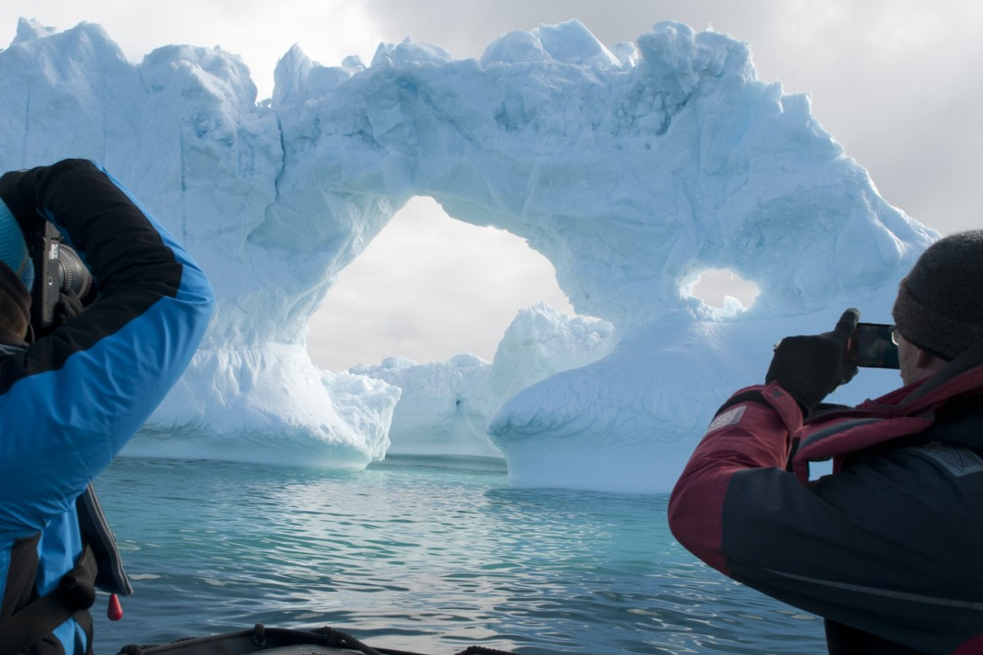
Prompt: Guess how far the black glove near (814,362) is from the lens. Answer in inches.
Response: Roughly 54.4 in from the viewpoint.

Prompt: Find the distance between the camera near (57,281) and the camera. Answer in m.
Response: 1.160 m or so.

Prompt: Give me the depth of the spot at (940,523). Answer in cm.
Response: Around 102.1 cm.

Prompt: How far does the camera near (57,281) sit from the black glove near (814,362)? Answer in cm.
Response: I get 104.9 cm.

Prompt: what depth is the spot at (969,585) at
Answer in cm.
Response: 100.9 cm.

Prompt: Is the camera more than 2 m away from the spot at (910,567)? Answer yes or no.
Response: No

